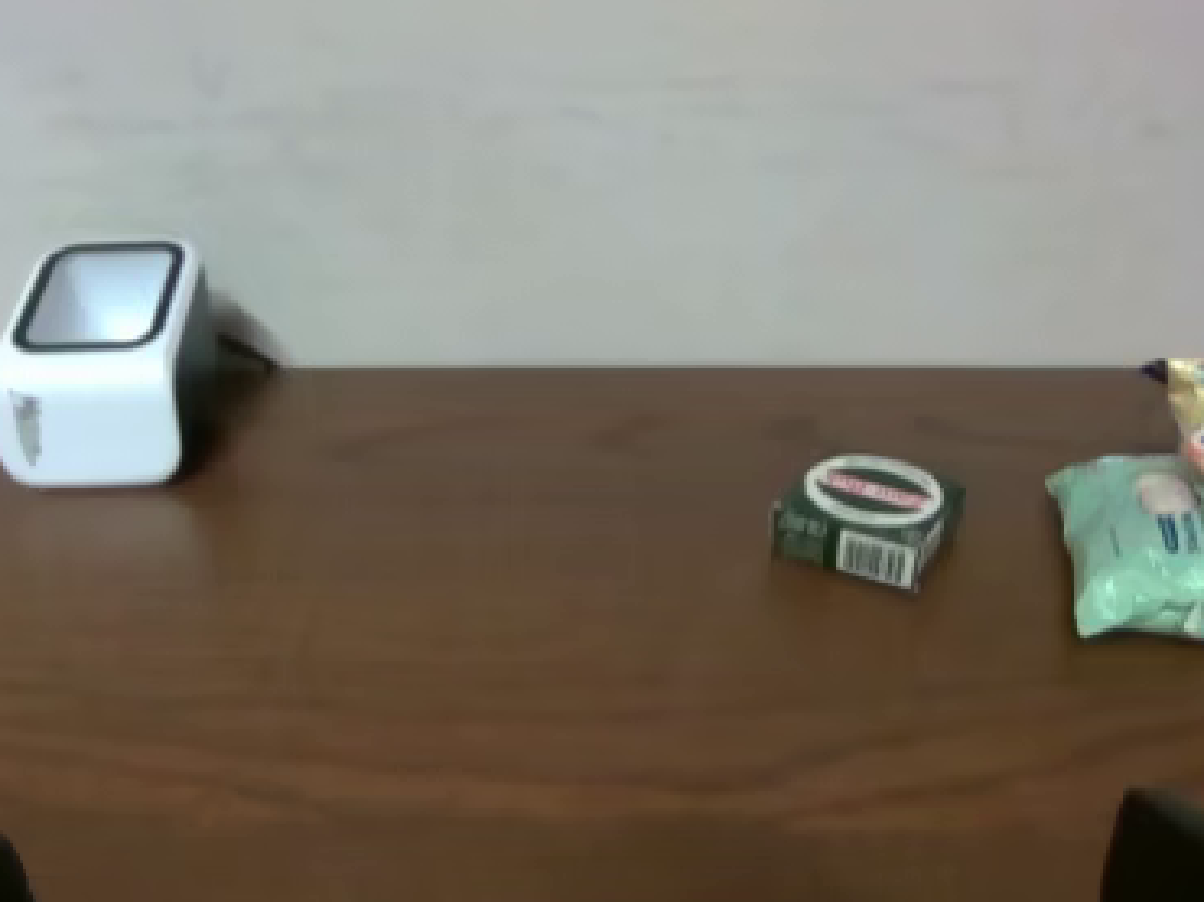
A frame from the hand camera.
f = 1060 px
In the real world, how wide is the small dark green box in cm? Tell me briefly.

About 6.6 centimeters, judging by the image.

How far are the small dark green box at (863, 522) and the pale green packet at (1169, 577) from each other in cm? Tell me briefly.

Roughly 10.9 centimeters in a straight line.

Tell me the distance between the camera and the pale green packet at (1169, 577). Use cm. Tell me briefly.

Somewhere near 37.7 centimeters.

